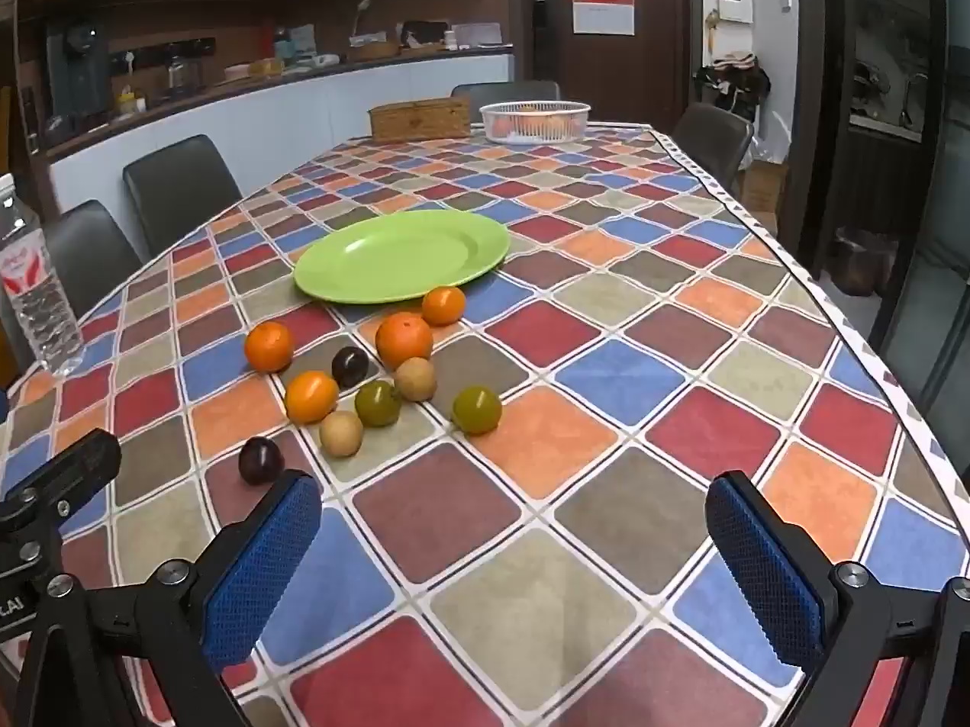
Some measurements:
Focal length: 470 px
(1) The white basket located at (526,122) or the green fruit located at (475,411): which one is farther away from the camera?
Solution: white basket
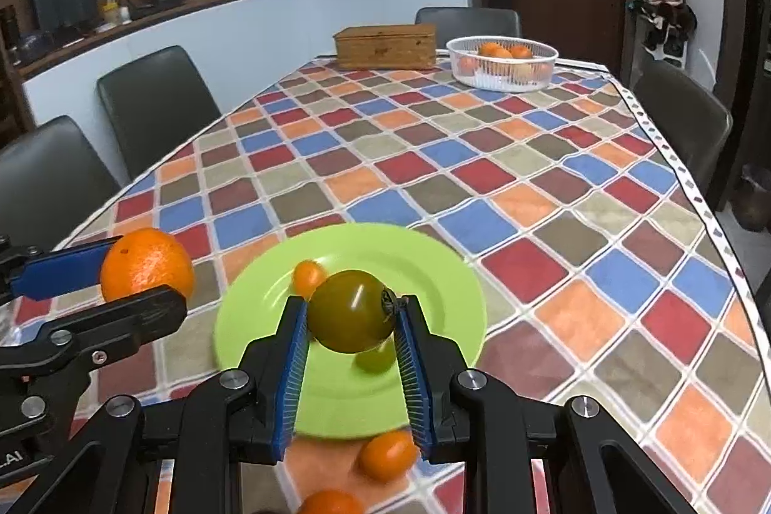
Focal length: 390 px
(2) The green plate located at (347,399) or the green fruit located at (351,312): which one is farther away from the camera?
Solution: green plate
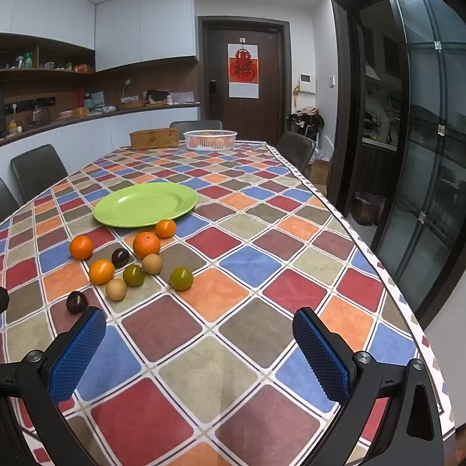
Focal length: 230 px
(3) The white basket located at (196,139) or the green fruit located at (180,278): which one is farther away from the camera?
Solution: white basket
